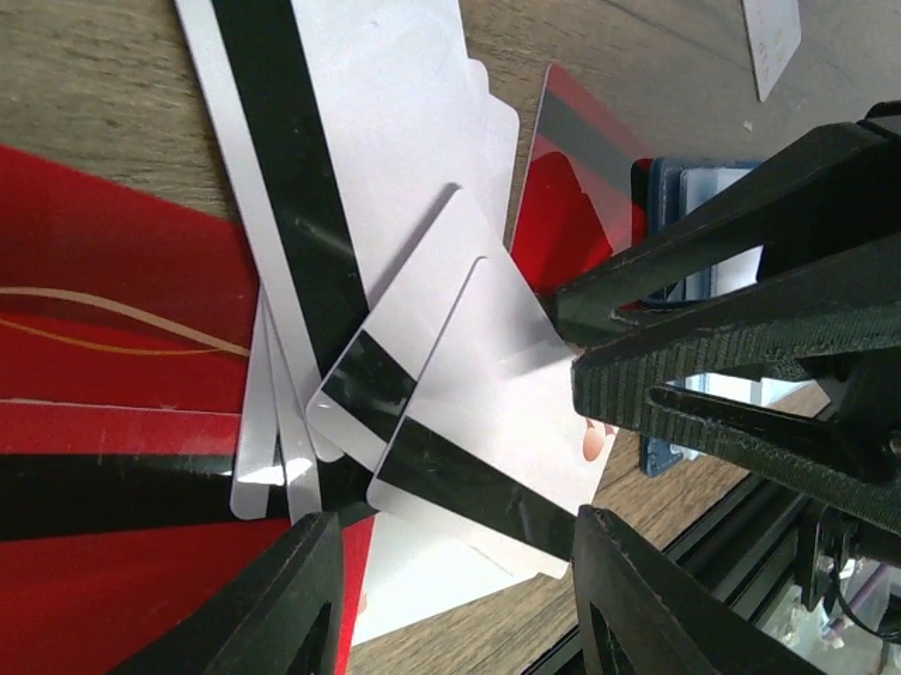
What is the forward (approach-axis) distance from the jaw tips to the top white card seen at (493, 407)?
0.036 meters
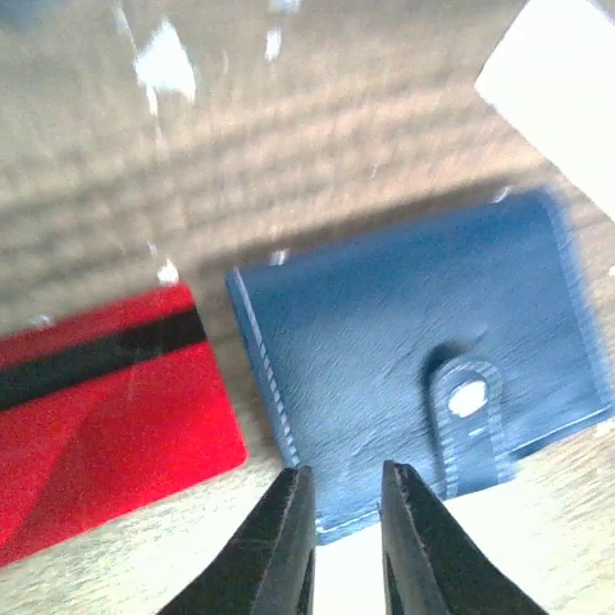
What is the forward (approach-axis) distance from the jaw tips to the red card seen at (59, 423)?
0.031 meters
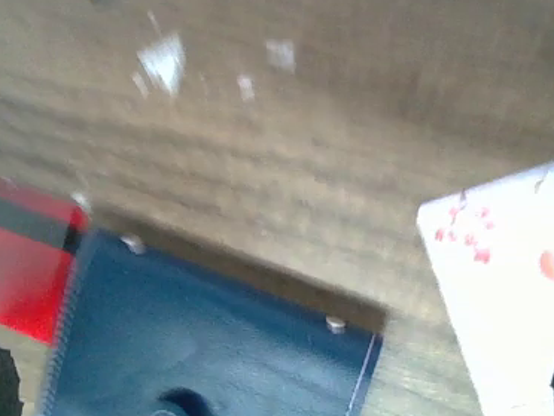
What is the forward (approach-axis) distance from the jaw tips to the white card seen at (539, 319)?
0.069 meters
